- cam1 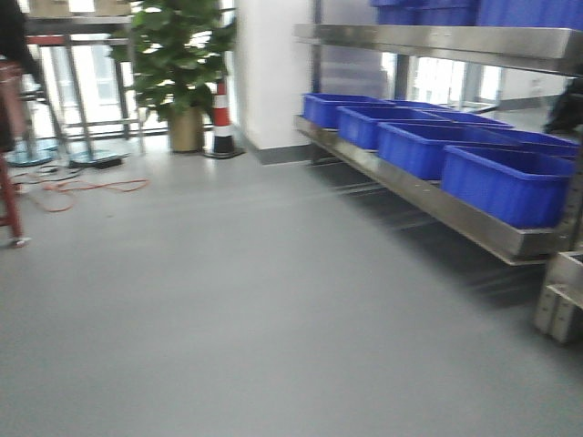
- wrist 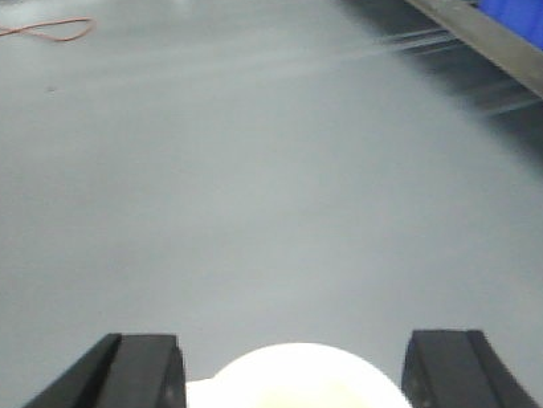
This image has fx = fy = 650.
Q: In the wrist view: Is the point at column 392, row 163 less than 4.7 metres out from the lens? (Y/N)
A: Y
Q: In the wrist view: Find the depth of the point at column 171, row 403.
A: About 0.11 metres from the camera.
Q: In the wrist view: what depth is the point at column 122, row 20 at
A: About 2.99 metres from the camera.
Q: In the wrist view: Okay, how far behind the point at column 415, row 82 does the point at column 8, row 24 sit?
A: Around 0.44 metres deeper.
